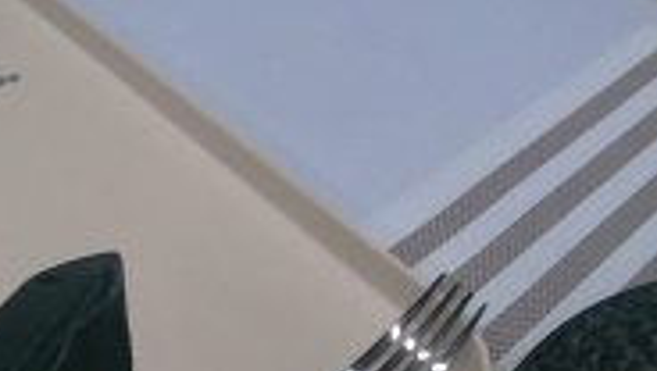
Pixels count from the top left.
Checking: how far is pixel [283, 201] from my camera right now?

285 millimeters.

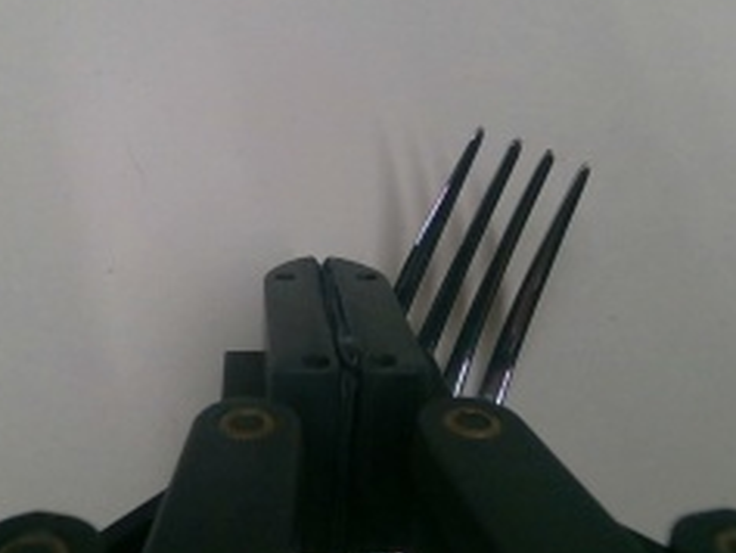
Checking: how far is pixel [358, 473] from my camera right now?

77 millimeters.

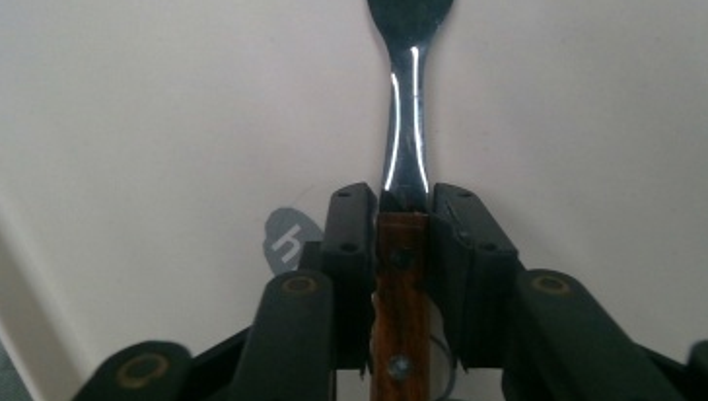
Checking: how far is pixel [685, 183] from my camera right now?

101 millimeters.

